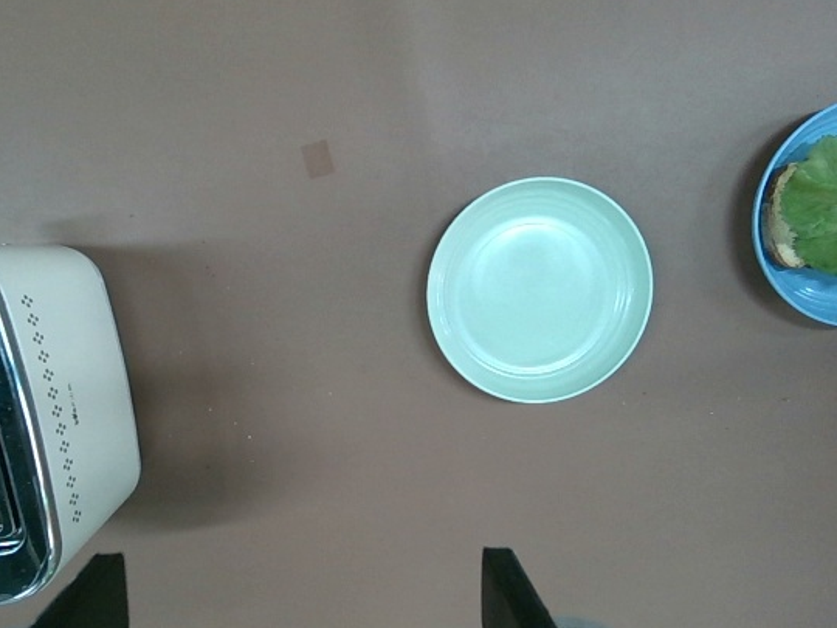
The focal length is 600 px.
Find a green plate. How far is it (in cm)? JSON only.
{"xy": [538, 279], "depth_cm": 54.4}
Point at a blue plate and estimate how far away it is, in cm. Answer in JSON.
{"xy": [808, 290], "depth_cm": 53.6}
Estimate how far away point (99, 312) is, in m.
0.519
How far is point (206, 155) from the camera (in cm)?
53.7
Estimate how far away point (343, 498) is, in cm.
58.4
